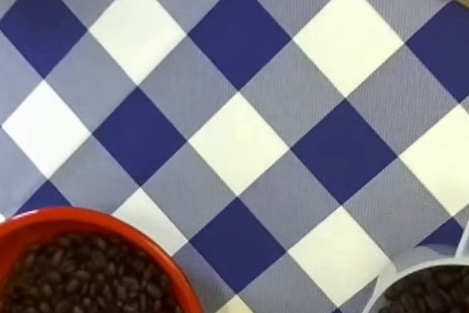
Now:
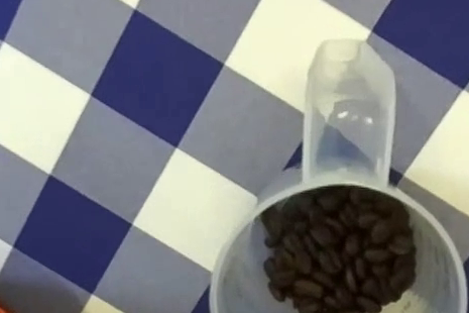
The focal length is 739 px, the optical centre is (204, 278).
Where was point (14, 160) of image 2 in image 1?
[214, 178]
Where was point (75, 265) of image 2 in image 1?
[231, 268]
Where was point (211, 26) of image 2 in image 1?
[397, 127]
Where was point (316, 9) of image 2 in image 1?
out of view
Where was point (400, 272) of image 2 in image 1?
out of view
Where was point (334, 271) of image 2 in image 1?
out of view
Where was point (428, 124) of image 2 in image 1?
out of view
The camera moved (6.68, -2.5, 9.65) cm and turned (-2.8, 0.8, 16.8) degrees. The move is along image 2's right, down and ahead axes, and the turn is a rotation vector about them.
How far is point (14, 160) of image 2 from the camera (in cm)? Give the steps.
In image 1: (214, 178)
Lens distortion: small
Corrected for the turn = (214, 178) rotated by (2.8, -0.8, -16.8) degrees = (169, 144)
Parallax in x = 169 − 14 = 155 px
Pixels from centre = 169 − 204 = -35 px
Depth = (focal length × move right − pixels from centre × move ahead) ÷ parallax = (739 × 6.68 − (-35) × 9.65) ÷ 155 = (4936.52 − (-337.75)) ÷ 155 = 5274.27 ÷ 155 = 34.0 cm
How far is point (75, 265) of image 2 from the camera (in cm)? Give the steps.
In image 1: (231, 268)
Lens distortion: small
Corrected for the turn = (231, 268) rotated by (2.8, -0.8, -16.8) degrees = (212, 226)
Parallax in x = 212 − 75 = 137 px
Pixels from centre = 212 − 204 = 8 px
Depth = (focal length × move right − pixels from centre × move ahead) ÷ parallax = (739 × 6.68 − 8 × 9.65) ÷ 137 = (4936.52 − 77.2) ÷ 137 = 4859.32 ÷ 137 = 35.5 cm
